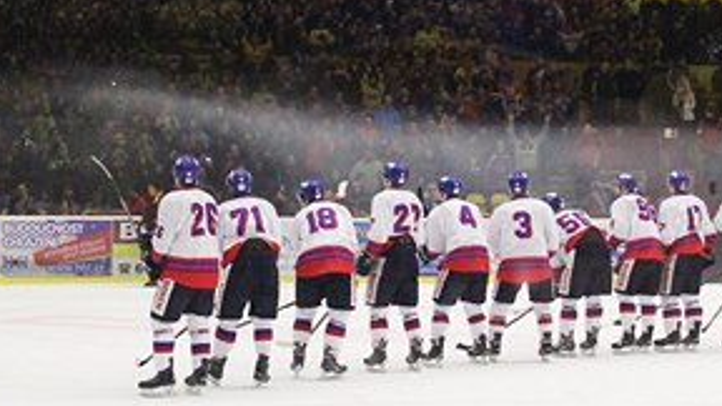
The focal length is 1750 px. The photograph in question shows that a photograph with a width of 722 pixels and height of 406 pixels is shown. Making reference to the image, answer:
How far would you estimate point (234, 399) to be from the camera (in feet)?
31.3

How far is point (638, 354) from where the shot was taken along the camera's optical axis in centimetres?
1270

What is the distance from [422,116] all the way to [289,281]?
2.50 meters

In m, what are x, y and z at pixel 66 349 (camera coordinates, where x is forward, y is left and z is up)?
(12.15, 2.06, -1.02)

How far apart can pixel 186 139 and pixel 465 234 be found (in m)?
7.80

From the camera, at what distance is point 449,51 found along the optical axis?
927 inches

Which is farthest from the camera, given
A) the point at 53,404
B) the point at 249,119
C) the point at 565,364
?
the point at 249,119

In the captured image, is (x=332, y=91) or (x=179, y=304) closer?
(x=179, y=304)

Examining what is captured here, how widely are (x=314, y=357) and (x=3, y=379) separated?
102 inches

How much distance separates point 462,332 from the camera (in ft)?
48.1

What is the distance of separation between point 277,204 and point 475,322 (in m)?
6.59

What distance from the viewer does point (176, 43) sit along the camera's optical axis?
72.8 feet

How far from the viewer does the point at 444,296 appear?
459 inches

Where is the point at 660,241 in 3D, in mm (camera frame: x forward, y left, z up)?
(13002, -2201, -288)

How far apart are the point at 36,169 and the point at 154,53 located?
4.44 metres

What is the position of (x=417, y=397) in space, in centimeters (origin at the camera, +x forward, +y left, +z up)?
(982, -32, -109)

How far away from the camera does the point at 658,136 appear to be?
19654mm

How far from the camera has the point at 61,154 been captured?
17682 millimetres

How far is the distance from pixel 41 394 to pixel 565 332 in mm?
4385

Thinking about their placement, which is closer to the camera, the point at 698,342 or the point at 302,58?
the point at 698,342

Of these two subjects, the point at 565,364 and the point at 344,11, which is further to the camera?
the point at 344,11

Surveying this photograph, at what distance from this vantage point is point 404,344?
518 inches

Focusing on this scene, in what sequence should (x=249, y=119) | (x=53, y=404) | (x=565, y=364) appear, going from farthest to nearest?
(x=249, y=119), (x=565, y=364), (x=53, y=404)
